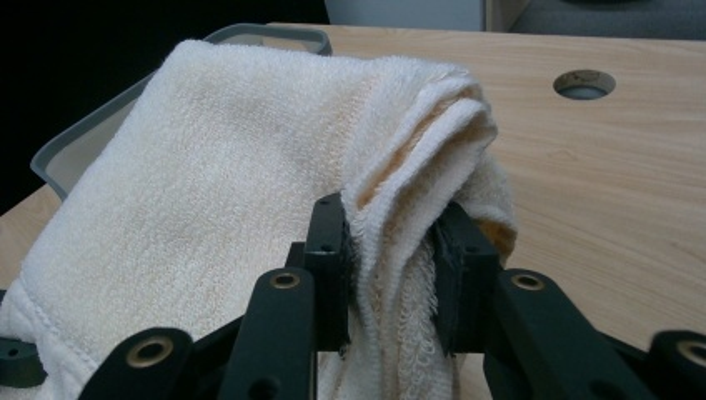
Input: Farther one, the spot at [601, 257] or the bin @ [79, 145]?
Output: the bin @ [79, 145]
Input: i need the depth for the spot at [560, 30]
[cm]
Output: 141.9 centimeters
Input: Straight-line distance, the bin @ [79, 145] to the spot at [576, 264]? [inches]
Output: 18.1 inches
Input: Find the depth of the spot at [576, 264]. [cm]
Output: 22.5 centimeters
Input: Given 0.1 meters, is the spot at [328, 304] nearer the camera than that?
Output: yes
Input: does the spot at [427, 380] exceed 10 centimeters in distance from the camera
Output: no
